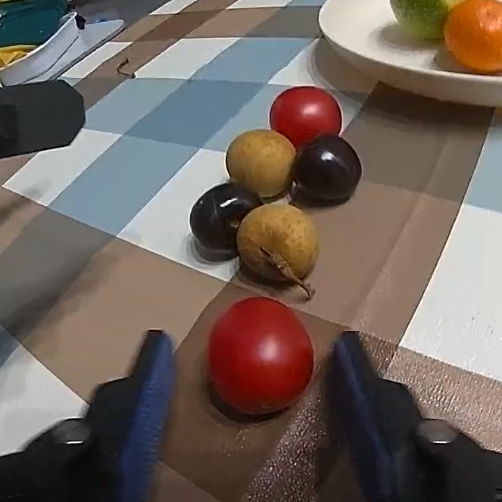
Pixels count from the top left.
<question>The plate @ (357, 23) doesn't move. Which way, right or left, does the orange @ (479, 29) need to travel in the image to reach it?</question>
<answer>left</answer>
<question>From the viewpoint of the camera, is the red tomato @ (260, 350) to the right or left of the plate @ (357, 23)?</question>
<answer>left</answer>
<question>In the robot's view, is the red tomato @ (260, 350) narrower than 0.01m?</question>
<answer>no</answer>
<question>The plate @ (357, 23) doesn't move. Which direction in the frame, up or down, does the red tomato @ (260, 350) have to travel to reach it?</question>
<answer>up</answer>
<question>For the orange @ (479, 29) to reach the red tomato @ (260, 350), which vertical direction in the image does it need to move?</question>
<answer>down</answer>
